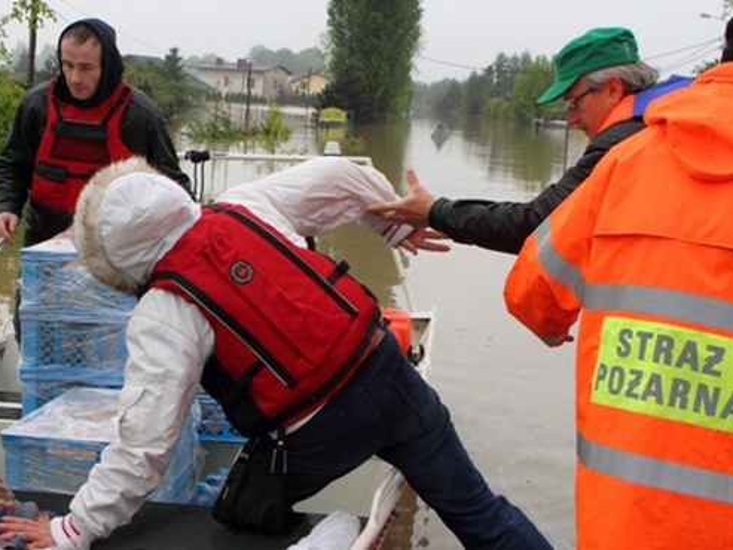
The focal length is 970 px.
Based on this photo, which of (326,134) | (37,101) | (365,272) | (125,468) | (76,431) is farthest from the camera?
(326,134)

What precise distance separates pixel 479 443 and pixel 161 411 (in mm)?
3541

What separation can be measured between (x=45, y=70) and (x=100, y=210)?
42.6 meters

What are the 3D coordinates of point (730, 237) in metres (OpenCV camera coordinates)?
(0.64, -0.07, 1.68)

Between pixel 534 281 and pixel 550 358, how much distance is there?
5705 millimetres

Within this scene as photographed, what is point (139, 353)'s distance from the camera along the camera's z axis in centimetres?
254

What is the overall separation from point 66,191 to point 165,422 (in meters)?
2.27

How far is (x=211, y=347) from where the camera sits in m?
2.63

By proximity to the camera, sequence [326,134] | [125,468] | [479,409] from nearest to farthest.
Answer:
[125,468] → [479,409] → [326,134]

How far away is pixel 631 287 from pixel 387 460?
1.41 m

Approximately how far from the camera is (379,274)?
34.1ft

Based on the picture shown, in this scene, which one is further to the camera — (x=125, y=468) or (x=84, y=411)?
(x=84, y=411)

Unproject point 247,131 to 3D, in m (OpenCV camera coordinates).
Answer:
(-3.78, -4.56, 30.80)

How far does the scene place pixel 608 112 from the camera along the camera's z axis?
10.6ft

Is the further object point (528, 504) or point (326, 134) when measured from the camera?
point (326, 134)

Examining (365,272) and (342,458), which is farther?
(365,272)

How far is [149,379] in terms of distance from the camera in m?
2.51

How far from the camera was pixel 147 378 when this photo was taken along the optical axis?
2.51 meters

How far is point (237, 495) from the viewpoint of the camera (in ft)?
9.45

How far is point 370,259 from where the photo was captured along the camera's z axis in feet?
36.5

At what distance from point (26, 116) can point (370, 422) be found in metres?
2.65

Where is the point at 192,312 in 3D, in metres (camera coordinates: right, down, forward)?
(-0.46, 0.10, 2.57)

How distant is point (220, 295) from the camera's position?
2564 mm
